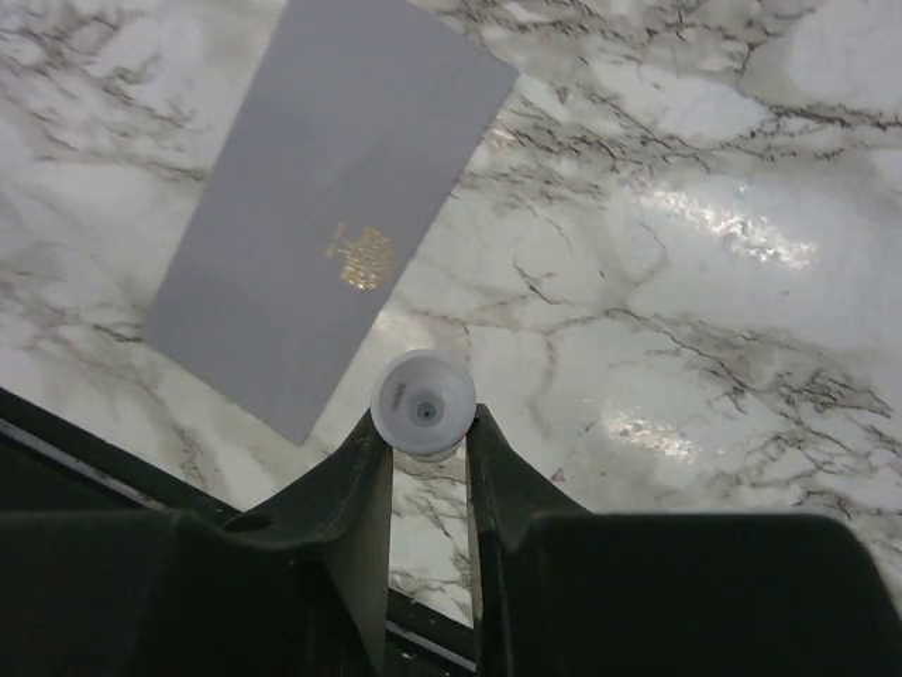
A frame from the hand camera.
Laterally, the envelope located at <368, 109> lies away from the gripper tips by 1.3 inches to the left.
Between the small gold emblem located at <368, 268> and the small white cap located at <424, 391>, the closer to the fingers is the small white cap.
In the pointing direction, the distance still to close between the jaws and the envelope located at <368, 109> is 6.7 inches.
